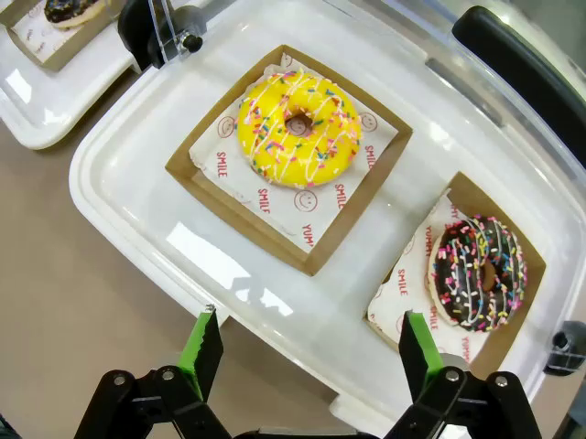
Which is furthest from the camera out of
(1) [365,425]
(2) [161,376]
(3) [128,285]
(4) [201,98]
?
(4) [201,98]

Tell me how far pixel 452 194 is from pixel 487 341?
132mm

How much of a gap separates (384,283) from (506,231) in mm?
117

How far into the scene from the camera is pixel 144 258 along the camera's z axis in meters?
0.217

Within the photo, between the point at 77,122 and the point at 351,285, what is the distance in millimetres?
282

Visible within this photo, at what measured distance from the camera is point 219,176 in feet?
0.818

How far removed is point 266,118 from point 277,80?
35 millimetres

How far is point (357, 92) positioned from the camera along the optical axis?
24.7 cm

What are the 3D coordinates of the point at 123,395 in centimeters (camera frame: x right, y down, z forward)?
(-5.0, 5.0, 8.1)

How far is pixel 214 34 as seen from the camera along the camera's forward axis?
26.1 cm

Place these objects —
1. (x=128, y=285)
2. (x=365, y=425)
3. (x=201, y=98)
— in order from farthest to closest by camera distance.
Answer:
1. (x=201, y=98)
2. (x=128, y=285)
3. (x=365, y=425)

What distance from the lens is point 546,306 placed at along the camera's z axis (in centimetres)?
24.9

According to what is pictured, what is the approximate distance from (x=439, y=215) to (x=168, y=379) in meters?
0.228

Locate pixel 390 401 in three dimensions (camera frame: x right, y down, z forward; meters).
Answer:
(0.079, 0.141, 0.235)

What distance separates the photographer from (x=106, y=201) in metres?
0.230

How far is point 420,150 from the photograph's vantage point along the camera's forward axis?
27.2cm

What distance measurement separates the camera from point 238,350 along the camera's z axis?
239 millimetres

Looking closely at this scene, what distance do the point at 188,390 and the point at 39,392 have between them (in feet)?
0.849

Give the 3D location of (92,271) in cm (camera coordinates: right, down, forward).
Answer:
(-16.4, 3.6, 23.6)

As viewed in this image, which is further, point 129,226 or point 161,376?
point 129,226

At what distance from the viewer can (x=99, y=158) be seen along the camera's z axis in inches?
9.04

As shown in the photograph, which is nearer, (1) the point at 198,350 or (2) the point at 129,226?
(1) the point at 198,350
